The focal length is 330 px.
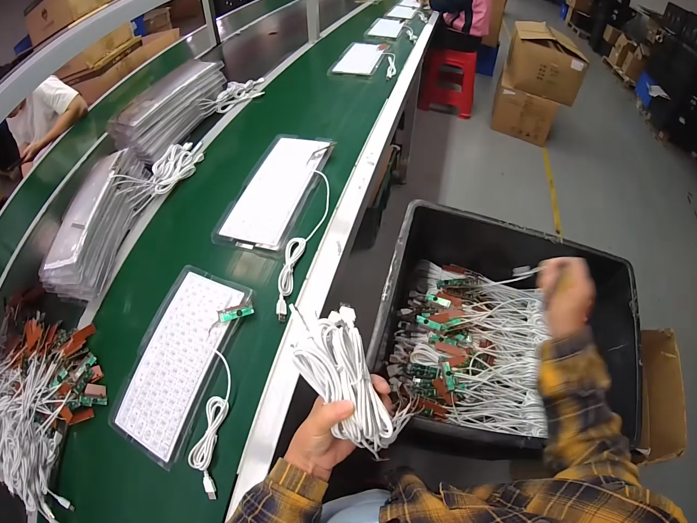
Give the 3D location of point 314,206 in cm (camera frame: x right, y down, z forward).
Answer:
(-6.6, -10.4, 62.9)

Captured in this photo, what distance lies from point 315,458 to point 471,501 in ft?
0.556

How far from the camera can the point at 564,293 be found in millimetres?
339

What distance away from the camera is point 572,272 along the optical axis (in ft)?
1.120

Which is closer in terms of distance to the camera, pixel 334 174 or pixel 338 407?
pixel 338 407

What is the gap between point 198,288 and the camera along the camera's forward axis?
536mm

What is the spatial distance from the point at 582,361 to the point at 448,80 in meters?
2.202

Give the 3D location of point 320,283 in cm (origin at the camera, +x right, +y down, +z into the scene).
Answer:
(-4.5, 3.6, 53.7)

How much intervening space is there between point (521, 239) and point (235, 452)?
816 mm

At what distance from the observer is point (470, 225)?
0.798m

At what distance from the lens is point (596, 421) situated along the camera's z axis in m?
0.287

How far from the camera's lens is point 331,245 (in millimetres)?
582

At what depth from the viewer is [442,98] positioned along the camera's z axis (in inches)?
82.33

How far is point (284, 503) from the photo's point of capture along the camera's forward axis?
279mm

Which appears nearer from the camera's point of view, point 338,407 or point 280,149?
point 338,407

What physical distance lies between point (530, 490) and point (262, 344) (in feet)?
1.367

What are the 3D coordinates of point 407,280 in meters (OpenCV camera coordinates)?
(0.135, 0.044, 0.759)

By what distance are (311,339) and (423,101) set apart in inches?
88.06

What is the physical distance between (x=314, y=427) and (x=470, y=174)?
1.828 metres

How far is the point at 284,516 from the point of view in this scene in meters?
0.272
